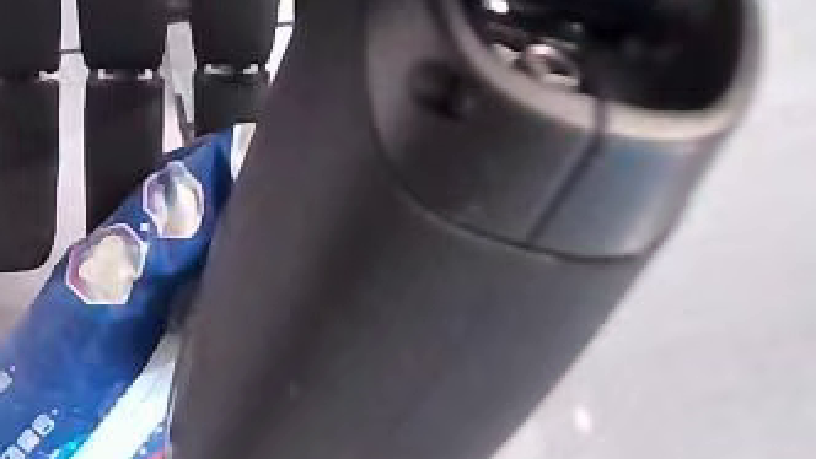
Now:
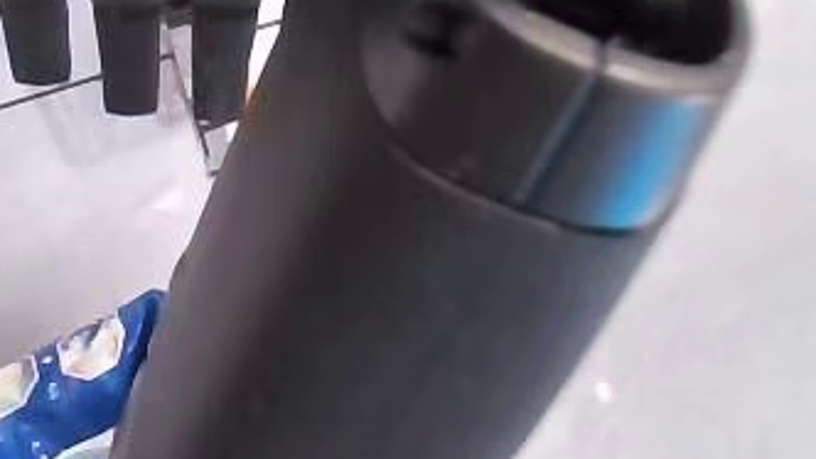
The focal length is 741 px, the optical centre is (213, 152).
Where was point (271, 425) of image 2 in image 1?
on the gripper
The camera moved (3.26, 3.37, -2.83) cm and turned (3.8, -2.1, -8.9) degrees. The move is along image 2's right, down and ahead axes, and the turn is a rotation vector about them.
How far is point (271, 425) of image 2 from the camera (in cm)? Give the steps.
Match in image 1: it moves with the camera, so can't triangulate
Estimated depth ~ 7.7 cm
